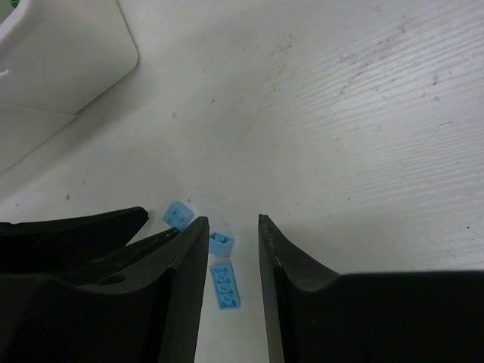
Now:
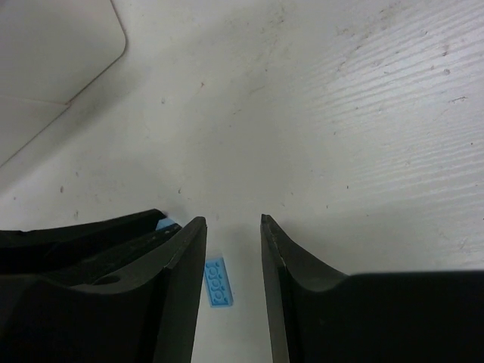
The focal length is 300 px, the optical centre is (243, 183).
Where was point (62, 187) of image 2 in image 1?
[68, 194]
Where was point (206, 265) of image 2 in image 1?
[215, 270]
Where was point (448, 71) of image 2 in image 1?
[437, 98]
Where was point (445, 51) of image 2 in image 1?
[435, 81]
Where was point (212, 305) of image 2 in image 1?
[221, 307]
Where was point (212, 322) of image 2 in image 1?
[219, 324]
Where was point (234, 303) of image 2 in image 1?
[242, 306]
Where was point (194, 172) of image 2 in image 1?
[204, 182]
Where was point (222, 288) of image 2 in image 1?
[230, 291]
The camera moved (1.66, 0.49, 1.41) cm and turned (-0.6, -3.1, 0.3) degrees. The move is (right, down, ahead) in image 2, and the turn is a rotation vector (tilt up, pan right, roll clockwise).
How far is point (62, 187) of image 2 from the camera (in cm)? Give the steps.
Match in image 1: (68, 194)
Lens distortion: small
Corrected for the turn = (68, 194) rotated by (0.6, 3.1, -0.3) degrees = (89, 191)
Shift in x = 89 - 62 = 27 px
Pixels from centre = 89 - 243 = -154 px
Depth = (focal length · move right - pixels from centre · move ahead) / shift = (300 · 1.66 - (-154) · 1.41) / 27 = (498 - (-217.14)) / 27 = 715.14 / 27 = 26.5 cm
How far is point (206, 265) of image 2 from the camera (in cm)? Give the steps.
Match in image 1: (215, 270)
Lens distortion: small
Corrected for the turn = (215, 270) rotated by (0.6, 3.1, -0.3) degrees = (232, 266)
Shift in x = 232 - 206 = 26 px
Pixels from centre = 232 - 243 = -11 px
Depth = (focal length · move right - pixels from centre · move ahead) / shift = (300 · 1.66 - (-11) · 1.41) / 26 = (498 - (-15.51)) / 26 = 513.51 / 26 = 19.8 cm
